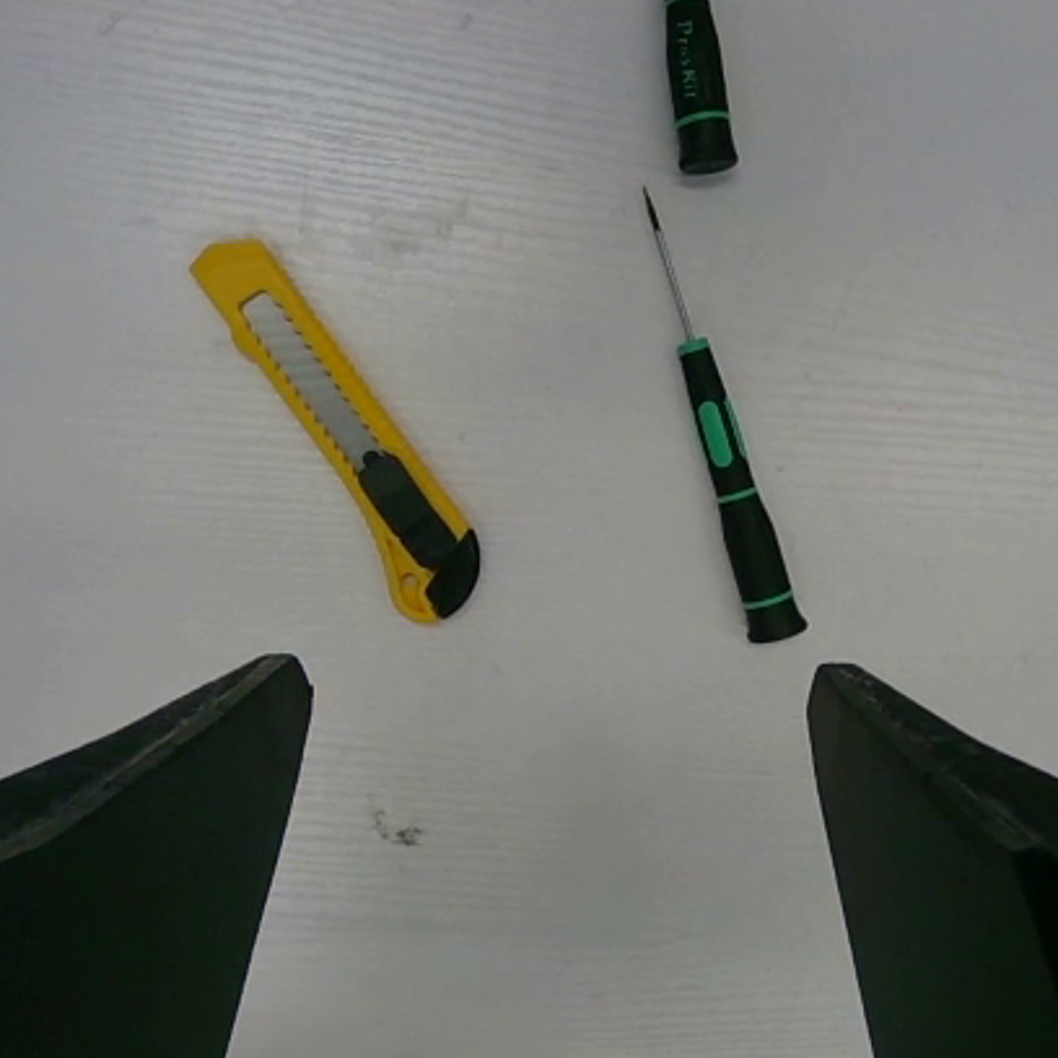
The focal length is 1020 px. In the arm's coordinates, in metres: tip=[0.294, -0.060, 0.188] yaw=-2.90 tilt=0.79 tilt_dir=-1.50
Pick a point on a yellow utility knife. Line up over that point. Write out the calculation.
Yellow utility knife: pixel (423, 535)
Going straight down, the gripper lands at: (487, 564)
Gap right in the picture: about -0.019 m
Gap up in the picture: about 0.010 m
Picture right, in the arm's axes = (cos(yaw), sin(yaw)) = (cos(-2.90), sin(-2.90)) = (-0.971, -0.239)
Picture up, in the arm's axes = (-sin(yaw), cos(yaw)) = (0.239, -0.971)
Move = gap right * picture right + gap up * picture up = -0.019 * (-0.971, -0.239) + 0.010 * (0.239, -0.971) = (0.021, -0.005) m
Goal = tip + move = (0.294, -0.060) + (0.021, -0.005) = (0.315, -0.065) m
Length of the move = sqrt(0.021^2 + (-0.005)^2) = 0.022 m
Lined up before moving (within 0.02 m)? 0.022 >= 0.02, so no
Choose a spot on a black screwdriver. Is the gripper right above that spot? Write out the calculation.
Black screwdriver: pixel (693, 37)
Going straight down, the gripper lands at: (487, 564)
Gap right in the picture: about 0.060 m
Gap up in the picture: about 0.155 m
Picture right, in the arm's axes = (cos(yaw), sin(yaw)) = (cos(-2.90), sin(-2.90)) = (-0.971, -0.239)
Picture up, in the arm's axes = (-sin(yaw), cos(yaw)) = (0.239, -0.971)
Move = gap right * picture right + gap up * picture up = 0.060 * (-0.971, -0.239) + 0.155 * (0.239, -0.971) = (-0.021, -0.165) m
Goal = tip + move = (0.294, -0.060) + (-0.021, -0.165) = (0.273, -0.225) m
Length of the move = sqrt((-0.021)^2 + (-0.165)^2) = 0.166 m
Lined up (within 0.02 m)? 0.166 >= 0.02, so no
